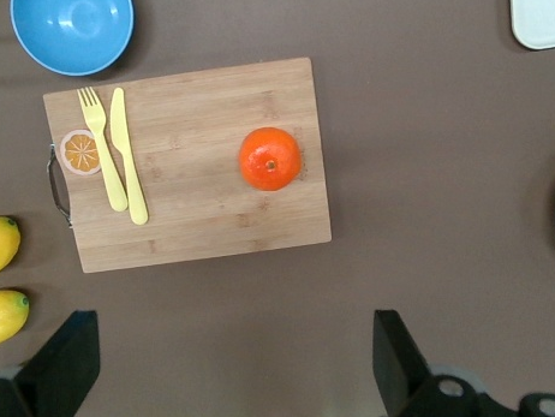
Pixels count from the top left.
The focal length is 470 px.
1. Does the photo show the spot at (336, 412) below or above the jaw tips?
Below.
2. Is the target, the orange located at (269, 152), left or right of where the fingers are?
Right.
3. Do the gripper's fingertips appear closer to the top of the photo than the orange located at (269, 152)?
No.
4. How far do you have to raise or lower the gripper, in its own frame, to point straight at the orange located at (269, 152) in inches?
0.9 inches up.
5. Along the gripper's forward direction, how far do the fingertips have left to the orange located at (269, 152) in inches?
Around 14.2 inches.
